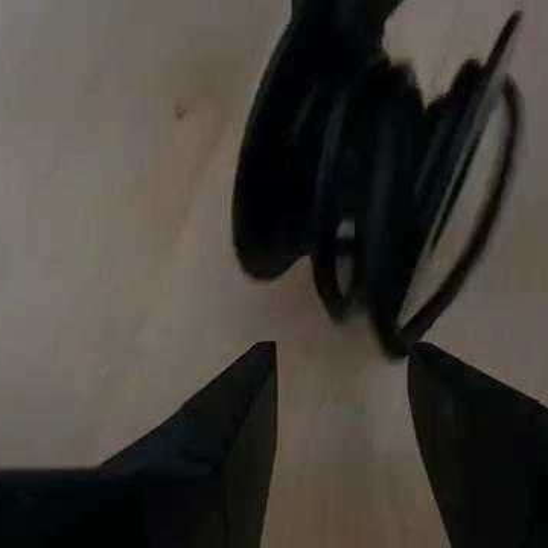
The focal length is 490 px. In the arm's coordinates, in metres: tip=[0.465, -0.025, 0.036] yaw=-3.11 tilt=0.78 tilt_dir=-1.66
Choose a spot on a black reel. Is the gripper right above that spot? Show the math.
Black reel: at (356, 154)
Going straight down, the gripper lands at: (322, 390)
Gap right in the picture ≈ -0.002 m
Gap up in the picture ≈ 0.034 m
Picture right, in the arm's axes = (cos(yaw), sin(yaw)) = (cos(-3.11), sin(-3.11)) = (-1.000, -0.032)
Picture up, in the arm's axes = (-sin(yaw), cos(yaw)) = (0.032, -1.000)
Move = gap right · picture right + gap up · picture up = -0.002 · (-1.000, -0.032) + 0.034 · (0.032, -1.000) = (0.003, -0.034) m
Target = tip + move = (0.465, -0.025) + (0.003, -0.034) = (0.468, -0.059) m
Length of the move = √(0.003² + (-0.034)²) = 0.034 m
Lined up (within 0.02 m)? 0.034 ≥ 0.02, so no
